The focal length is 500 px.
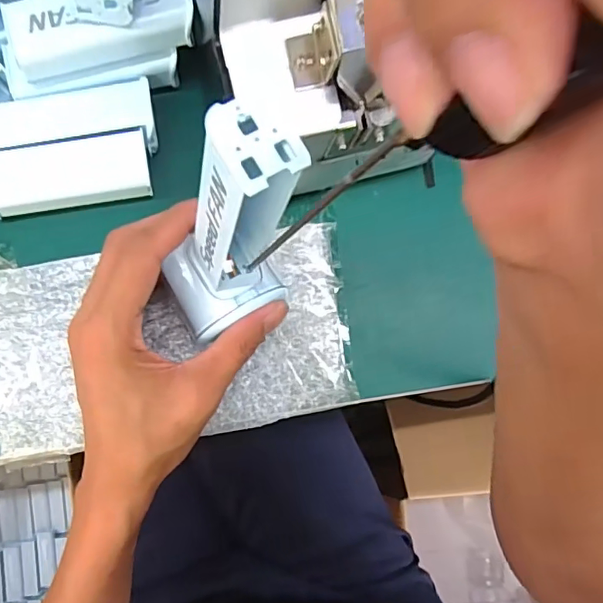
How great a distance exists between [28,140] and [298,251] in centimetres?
17.9

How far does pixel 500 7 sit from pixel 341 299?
251 millimetres

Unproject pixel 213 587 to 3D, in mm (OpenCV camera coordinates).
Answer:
(-77, 257, 398)

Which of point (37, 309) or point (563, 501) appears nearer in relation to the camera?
point (563, 501)

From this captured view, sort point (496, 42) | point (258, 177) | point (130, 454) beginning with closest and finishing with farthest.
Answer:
point (496, 42), point (258, 177), point (130, 454)

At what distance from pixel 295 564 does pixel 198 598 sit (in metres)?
0.09

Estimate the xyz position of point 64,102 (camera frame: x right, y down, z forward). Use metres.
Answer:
(-0.149, -0.120, 0.312)

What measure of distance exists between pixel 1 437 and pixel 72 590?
0.10 meters

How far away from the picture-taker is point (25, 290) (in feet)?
0.95

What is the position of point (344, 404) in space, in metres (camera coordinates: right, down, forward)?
(0.024, 0.068, 0.317)

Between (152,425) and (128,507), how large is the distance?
0.05 m

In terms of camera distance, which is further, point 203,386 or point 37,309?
point 37,309

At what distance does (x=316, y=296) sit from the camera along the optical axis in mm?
328

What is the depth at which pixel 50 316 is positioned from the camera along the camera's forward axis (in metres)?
0.29

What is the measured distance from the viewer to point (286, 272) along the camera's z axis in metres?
0.33

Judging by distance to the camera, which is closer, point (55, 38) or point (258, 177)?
point (258, 177)

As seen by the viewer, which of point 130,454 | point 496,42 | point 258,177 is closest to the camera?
point 496,42

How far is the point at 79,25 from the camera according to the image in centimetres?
28.0

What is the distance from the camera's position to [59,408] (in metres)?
0.28

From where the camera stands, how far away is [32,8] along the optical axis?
27.9 cm

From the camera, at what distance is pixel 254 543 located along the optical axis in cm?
40.8

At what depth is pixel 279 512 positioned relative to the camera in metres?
0.40

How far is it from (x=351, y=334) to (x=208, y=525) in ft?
0.75
